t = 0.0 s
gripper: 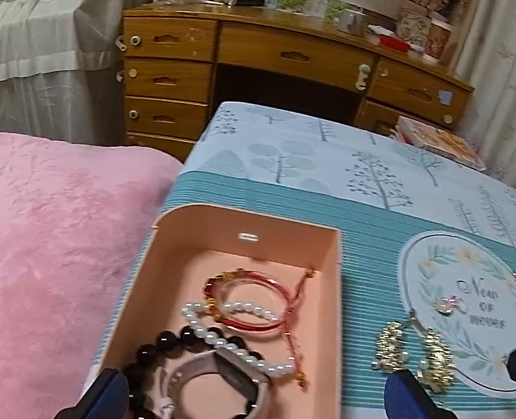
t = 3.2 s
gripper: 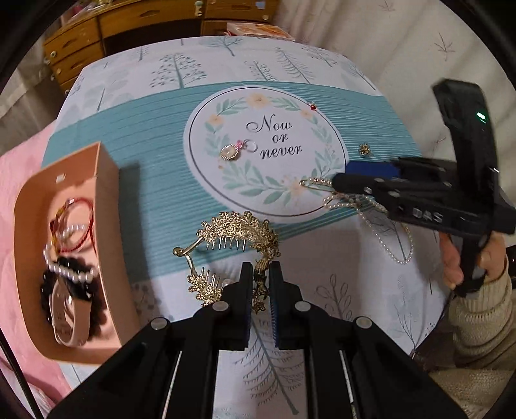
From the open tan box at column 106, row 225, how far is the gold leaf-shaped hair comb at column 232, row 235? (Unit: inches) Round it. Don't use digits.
four inches
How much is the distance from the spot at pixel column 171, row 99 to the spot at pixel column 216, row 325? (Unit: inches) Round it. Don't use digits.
ten inches
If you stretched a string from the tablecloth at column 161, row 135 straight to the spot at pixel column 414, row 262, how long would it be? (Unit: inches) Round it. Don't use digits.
fifteen inches
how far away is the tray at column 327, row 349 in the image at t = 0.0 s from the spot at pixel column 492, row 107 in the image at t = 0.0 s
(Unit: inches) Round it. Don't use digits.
forty-three inches
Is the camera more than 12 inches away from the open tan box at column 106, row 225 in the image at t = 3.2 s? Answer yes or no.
no
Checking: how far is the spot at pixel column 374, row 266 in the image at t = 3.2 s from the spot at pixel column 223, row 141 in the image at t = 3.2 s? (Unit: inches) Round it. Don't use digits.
nine inches
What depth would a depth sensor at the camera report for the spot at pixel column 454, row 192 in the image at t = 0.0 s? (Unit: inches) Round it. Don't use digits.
eighteen inches
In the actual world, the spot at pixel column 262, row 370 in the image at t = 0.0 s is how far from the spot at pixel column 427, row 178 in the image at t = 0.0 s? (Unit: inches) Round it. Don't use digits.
fifteen inches
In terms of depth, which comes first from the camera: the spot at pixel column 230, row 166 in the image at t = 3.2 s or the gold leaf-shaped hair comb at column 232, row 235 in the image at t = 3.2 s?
the gold leaf-shaped hair comb at column 232, row 235 in the image at t = 3.2 s
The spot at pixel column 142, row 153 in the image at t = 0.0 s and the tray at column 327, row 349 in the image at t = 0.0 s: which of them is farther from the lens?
the spot at pixel column 142, row 153 in the image at t = 0.0 s
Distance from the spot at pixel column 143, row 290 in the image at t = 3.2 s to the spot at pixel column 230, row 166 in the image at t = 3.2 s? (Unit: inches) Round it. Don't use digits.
six inches
